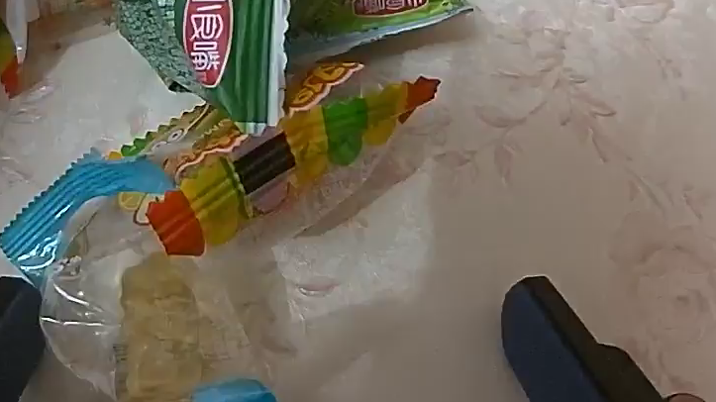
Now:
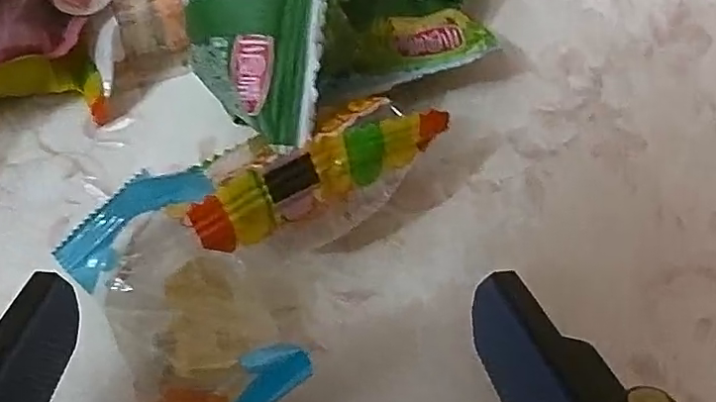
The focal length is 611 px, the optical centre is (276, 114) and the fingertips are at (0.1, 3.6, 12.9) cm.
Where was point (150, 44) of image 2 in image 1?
[67, 0]
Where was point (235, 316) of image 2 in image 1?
[197, 327]
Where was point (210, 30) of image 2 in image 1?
out of view
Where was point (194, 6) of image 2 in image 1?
out of view
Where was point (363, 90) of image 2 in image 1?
[317, 52]
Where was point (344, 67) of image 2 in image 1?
[295, 27]
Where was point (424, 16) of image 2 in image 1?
out of view
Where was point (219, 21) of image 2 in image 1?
out of view
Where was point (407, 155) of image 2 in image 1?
[386, 131]
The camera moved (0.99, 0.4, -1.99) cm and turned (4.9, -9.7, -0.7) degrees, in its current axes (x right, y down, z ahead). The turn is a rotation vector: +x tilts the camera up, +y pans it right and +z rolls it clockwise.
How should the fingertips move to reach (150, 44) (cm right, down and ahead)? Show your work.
Match in image 1: (67, 0)
Lens distortion: too large to triangulate
Depth by eye ≈ 17.0 cm
Right of the camera = (x - centre x) · depth / focal length = (150 - 276) · 17.0 / 611 = -3.5 cm
Down from the camera = (y - centre y) · depth / focal length = (44 - 114) · 17.0 / 611 = -1.9 cm
From the fingertips = (right, down, depth) - fingertips = (-3.5, -1.9, 17.0) - (0.1, 3.6, 12.9) = (-3.6, -5.5, 4.1) cm
Between the fingers? no
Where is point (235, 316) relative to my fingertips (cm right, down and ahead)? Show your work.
Match in image 1: (197, 327)
Lens distortion: small
Corrected for the turn = (197, 327) rotated by (-4.9, 9.7, 0.7) degrees = (297, 385)
Disparity in y = 385 - 316 = 69 px
Pixels from centre = 385 - 114 = 271 px
Depth = (focal length · move down - pixels from centre · move ahead) / disparity = (611 · 0.4 - 271 · (-1.99)) / 69 = (244.4 - (-539.29)) / 69 = 783.69 / 69 = 11.4 cm
Right of the camera ≈ -0.8 cm
Down from the camera ≈ 3.9 cm
From the fingertips = (right, down, depth) - fingertips = (-0.8, 3.9, 11.4) - (0.1, 3.6, 12.9) = (-0.9, 0.3, -1.5) cm
Between the fingers? yes
